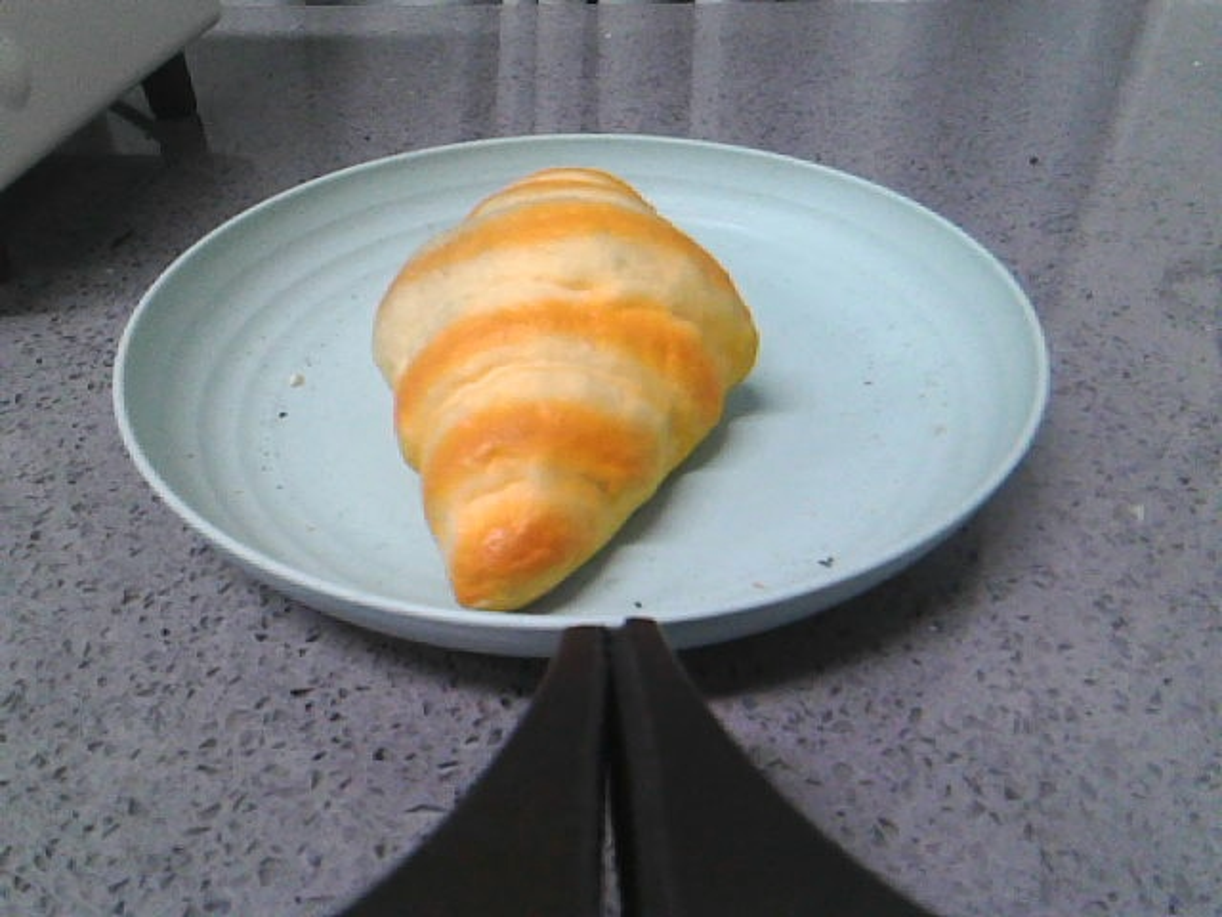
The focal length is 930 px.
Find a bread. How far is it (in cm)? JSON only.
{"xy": [556, 373], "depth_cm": 17.8}
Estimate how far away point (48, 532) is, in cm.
19.9
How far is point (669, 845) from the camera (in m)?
0.069
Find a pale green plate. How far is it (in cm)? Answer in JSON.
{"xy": [900, 440], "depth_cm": 21.5}
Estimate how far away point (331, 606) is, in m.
0.157
